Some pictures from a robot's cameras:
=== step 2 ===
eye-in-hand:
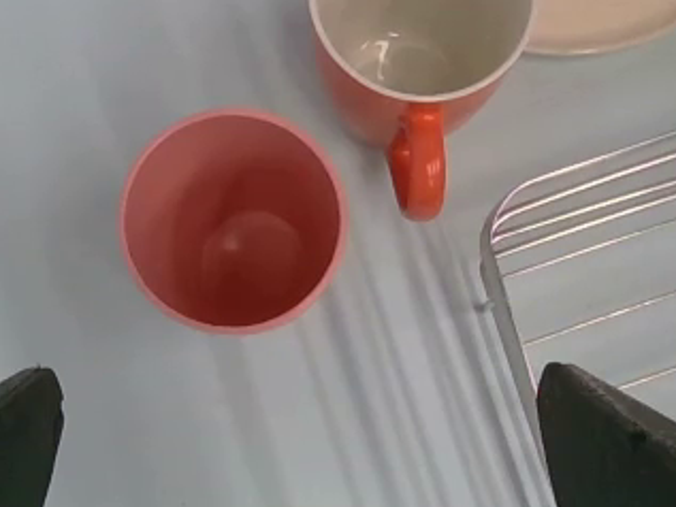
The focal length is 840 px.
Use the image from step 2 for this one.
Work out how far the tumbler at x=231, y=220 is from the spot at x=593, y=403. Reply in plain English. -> That's roughly 28.0 cm.
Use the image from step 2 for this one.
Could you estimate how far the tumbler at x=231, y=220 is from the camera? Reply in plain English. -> The depth is 38.6 cm.
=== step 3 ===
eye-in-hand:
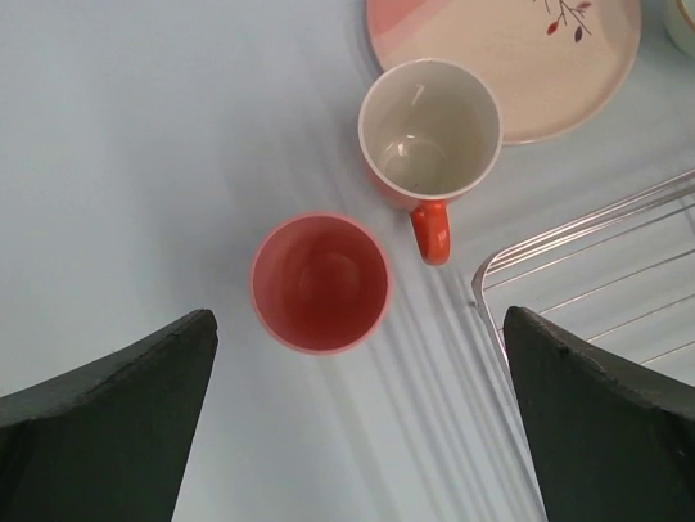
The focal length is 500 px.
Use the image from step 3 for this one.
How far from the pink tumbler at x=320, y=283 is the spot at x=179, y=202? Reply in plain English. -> My estimate is 12.4 cm.
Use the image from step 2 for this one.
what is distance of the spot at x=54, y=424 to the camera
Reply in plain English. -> Roughly 14.9 cm.
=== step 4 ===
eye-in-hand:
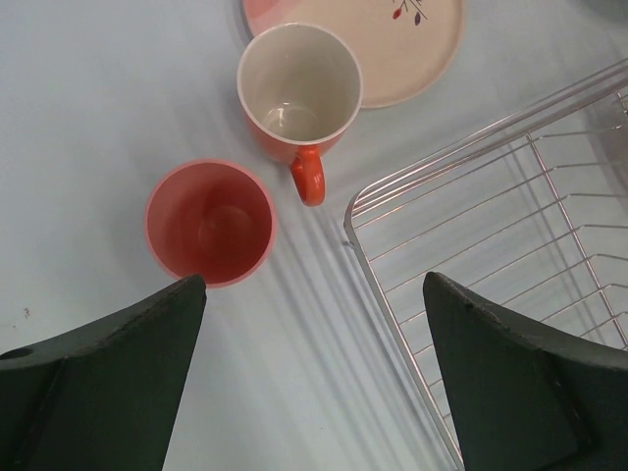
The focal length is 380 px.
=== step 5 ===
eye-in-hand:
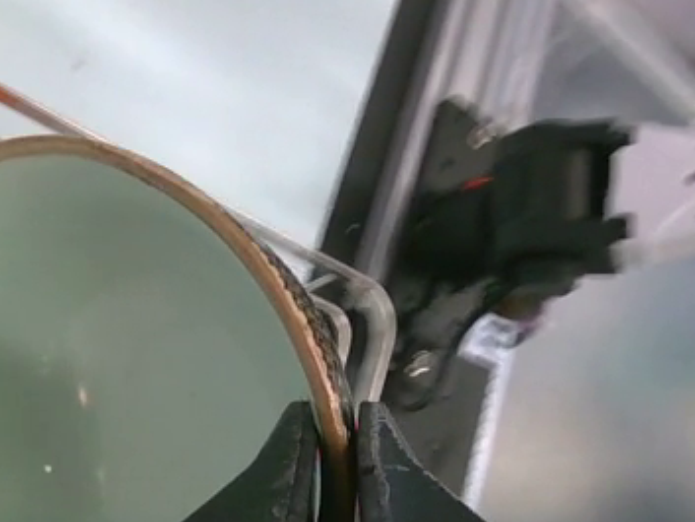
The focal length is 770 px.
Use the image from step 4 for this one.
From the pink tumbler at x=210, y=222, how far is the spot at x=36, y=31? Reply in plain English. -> Straight line: 21.5 cm.
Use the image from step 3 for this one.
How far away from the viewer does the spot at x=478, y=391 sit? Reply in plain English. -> Looks like 36.8 cm.
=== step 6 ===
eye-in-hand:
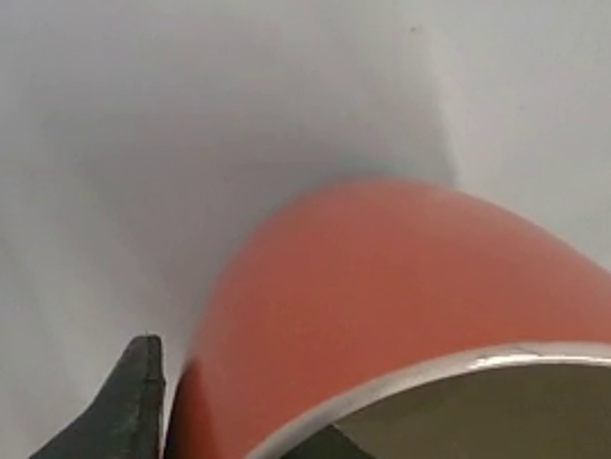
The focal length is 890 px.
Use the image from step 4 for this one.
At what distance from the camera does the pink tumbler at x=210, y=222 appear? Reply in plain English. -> It's 32.9 cm away.
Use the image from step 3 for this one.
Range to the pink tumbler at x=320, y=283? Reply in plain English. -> Roughly 37.7 cm from the viewpoint.
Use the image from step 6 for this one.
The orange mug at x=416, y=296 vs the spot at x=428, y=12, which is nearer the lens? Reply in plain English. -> The orange mug at x=416, y=296 is closer.
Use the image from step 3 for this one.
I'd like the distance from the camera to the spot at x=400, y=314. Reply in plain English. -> The spot at x=400, y=314 sits about 37.4 cm away.
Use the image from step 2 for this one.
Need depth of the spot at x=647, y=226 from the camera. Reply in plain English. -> Looks like 39.2 cm.
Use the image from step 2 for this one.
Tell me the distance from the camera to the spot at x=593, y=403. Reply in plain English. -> Depth: 12.3 cm.
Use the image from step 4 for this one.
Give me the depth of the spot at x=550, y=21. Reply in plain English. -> Depth: 39.0 cm.
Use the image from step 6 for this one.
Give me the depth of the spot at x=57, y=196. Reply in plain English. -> I'd estimate 17.5 cm.
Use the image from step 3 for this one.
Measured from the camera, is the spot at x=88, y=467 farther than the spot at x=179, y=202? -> No
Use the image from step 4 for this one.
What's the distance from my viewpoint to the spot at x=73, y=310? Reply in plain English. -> About 31.1 cm from the camera.
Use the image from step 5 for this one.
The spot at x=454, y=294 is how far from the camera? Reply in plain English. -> Its depth is about 49.6 cm.
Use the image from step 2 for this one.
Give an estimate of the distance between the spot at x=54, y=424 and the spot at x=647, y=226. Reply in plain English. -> Roughly 31.5 cm.
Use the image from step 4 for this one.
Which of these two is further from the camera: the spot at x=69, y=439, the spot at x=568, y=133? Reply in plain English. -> That's the spot at x=568, y=133.
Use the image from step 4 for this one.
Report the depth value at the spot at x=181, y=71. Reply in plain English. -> It's 33.4 cm away.
